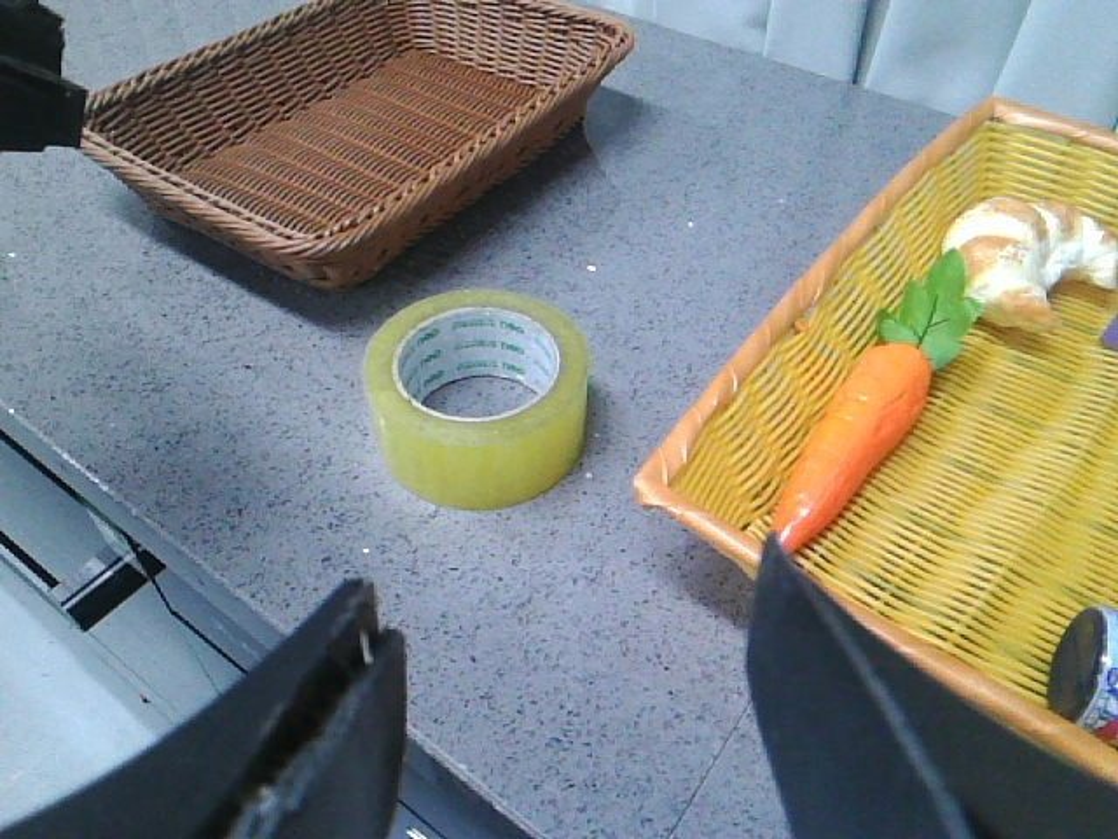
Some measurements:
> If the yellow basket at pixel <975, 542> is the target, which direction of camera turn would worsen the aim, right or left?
left
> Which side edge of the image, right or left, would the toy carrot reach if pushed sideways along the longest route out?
left
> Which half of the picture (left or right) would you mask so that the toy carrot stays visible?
left
